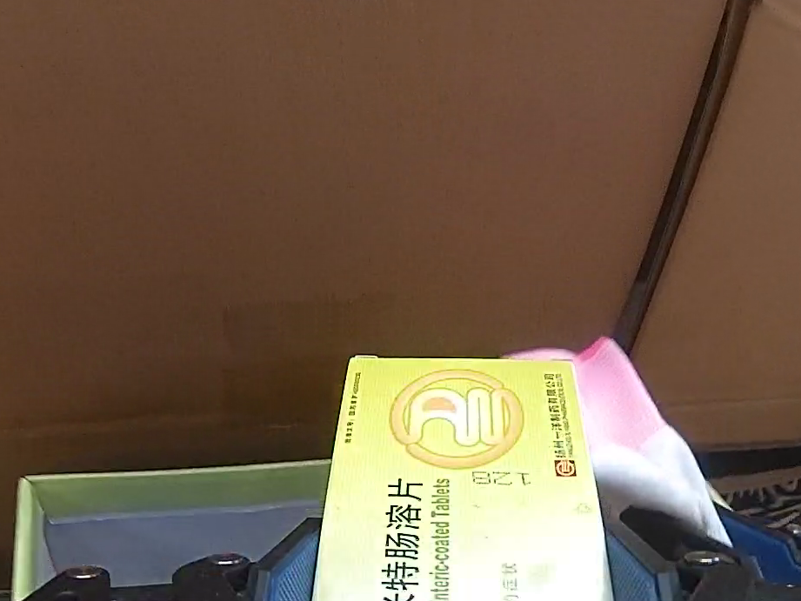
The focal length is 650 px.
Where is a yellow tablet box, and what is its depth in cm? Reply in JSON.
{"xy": [464, 588], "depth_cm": 12.6}
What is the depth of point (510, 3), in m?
0.201
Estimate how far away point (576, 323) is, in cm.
30.6
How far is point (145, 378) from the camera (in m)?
0.222
